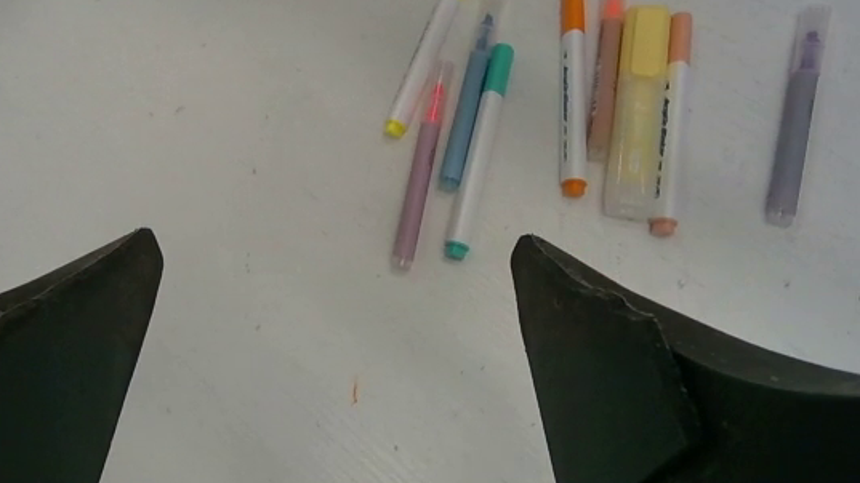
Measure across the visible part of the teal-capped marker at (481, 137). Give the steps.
Physical size ≈ 12.4 cm
Opposite edges: (453, 259), (504, 43)
Apparent size = sqrt((504 - 453)^2 + (259 - 43)^2) = 222 px
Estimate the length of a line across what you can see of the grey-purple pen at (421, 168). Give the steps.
Physical size ≈ 11.9 cm
Opposite edges: (401, 267), (443, 62)
Apparent size = sqrt((443 - 401)^2 + (267 - 62)^2) = 209 px
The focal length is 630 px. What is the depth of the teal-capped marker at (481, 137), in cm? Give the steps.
Depth = focal length * physical size / apparent size = 630 * 12.4 / 222 = 35.2 cm
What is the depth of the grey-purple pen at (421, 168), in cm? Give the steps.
Depth = focal length * physical size / apparent size = 630 * 11.9 / 209 = 35.9 cm
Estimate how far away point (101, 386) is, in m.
0.12
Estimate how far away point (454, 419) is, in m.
0.31
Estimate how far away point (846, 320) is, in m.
0.29
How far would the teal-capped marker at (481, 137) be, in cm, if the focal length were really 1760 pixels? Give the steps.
Depth = focal length * physical size / apparent size = 1760 * 12.4 / 222 = 98.3 cm
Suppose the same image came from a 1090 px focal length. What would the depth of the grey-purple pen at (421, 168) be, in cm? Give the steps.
Depth = focal length * physical size / apparent size = 1090 * 11.9 / 209 = 62.1 cm
